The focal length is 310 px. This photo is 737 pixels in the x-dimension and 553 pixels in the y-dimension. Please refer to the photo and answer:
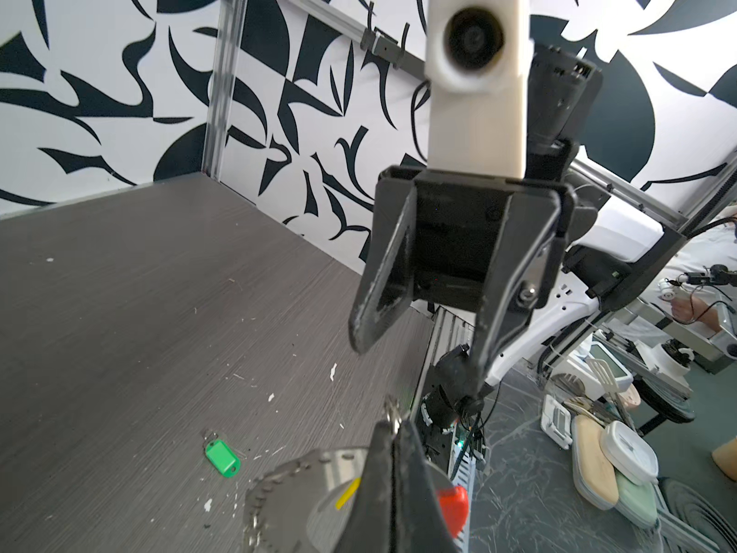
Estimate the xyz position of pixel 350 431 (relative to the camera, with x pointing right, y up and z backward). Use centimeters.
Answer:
(-2.4, -22.3, -49.1)

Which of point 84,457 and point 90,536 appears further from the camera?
point 84,457

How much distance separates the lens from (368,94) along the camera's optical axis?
0.671 m

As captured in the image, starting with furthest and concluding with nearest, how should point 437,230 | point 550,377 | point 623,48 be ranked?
1. point 550,377
2. point 623,48
3. point 437,230

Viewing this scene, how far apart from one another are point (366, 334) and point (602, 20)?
0.687 metres

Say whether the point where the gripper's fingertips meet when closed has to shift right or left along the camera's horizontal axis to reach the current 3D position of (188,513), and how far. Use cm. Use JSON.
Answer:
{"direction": "left", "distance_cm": 19.8}

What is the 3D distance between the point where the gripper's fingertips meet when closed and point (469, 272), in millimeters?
99

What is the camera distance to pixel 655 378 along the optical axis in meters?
0.987

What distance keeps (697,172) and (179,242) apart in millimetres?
983

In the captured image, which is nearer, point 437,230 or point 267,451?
point 437,230

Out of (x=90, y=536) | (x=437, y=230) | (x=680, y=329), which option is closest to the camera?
(x=437, y=230)

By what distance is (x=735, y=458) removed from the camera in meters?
2.034

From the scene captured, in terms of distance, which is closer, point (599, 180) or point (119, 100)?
point (599, 180)

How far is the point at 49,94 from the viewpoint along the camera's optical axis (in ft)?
1.726

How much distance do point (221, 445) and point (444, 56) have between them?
457 millimetres

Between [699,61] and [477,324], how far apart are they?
2.325 ft

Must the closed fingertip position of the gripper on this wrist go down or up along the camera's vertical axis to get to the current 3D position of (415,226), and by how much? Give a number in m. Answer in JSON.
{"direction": "up", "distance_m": 0.072}

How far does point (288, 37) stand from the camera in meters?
0.685

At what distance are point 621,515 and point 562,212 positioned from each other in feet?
2.339

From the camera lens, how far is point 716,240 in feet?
1.684

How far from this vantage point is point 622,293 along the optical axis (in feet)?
1.251

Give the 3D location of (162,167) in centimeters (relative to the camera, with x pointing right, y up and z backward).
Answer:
(-48.5, 24.5, -76.7)

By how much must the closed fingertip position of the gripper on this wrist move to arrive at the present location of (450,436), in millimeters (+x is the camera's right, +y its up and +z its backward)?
(136, -208, -434)

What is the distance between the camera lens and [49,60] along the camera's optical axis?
503mm

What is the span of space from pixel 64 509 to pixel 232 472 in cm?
14.4

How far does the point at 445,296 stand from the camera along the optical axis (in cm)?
17.3

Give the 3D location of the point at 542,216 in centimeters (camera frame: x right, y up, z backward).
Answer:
(7.3, 2.3, -12.3)
